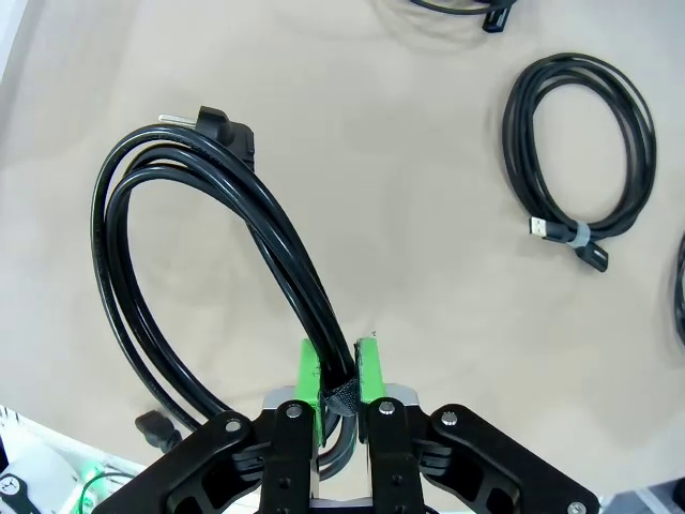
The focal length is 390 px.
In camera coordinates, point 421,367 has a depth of 0.278 m.
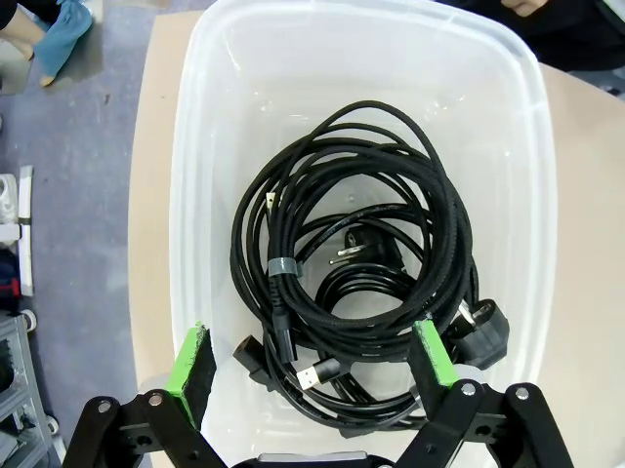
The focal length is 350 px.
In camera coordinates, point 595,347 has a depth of 0.326 m.
